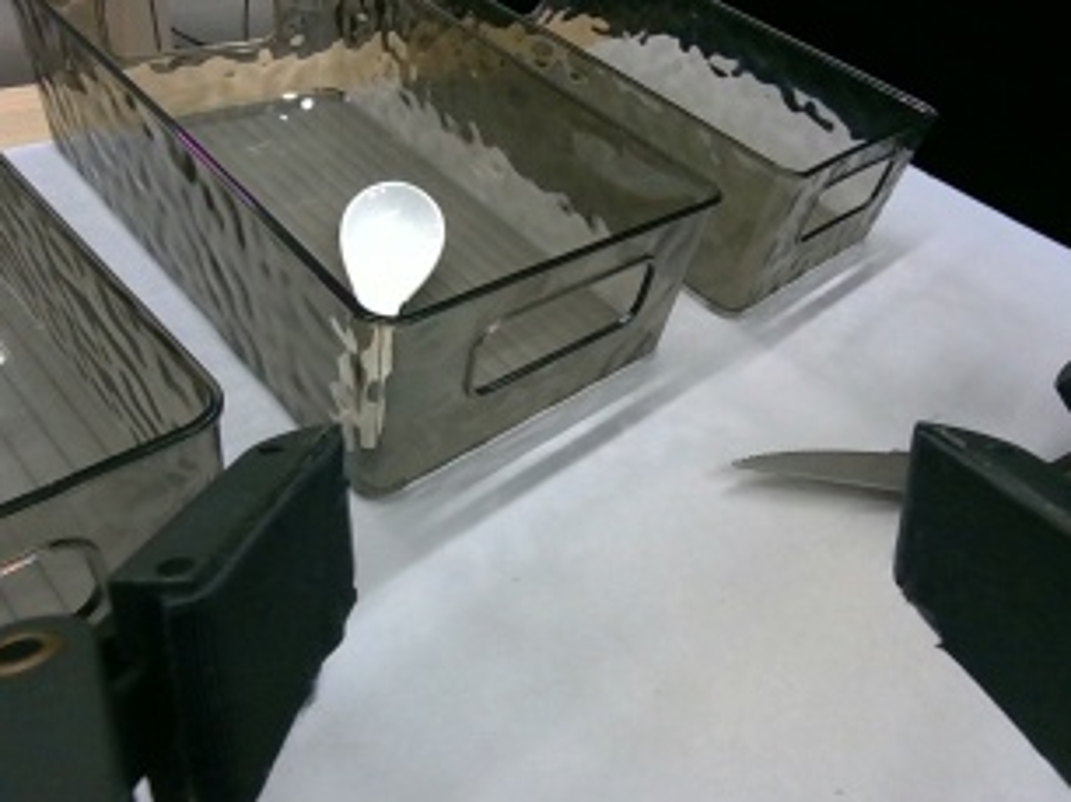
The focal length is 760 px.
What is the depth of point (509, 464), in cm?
26.8
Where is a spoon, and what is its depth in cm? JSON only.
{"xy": [393, 215], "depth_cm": 31.9}
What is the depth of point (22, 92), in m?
0.38
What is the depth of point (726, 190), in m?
0.33
